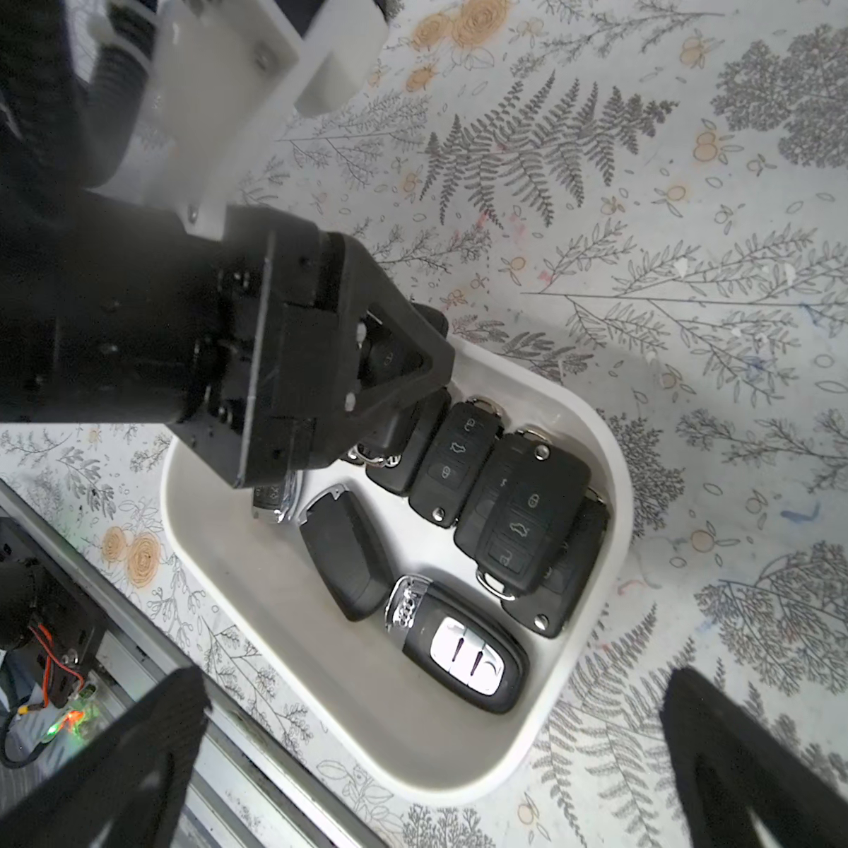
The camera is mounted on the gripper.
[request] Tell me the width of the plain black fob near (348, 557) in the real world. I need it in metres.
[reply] Approximately 0.041 metres.
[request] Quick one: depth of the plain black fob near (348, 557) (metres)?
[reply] Approximately 0.270 metres.
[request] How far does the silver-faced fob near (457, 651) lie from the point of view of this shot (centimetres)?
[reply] Approximately 23.5 centimetres.
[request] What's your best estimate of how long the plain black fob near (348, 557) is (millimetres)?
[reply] Approximately 72 millimetres.
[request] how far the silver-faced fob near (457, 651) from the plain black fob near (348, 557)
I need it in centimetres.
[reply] Approximately 7.7 centimetres.
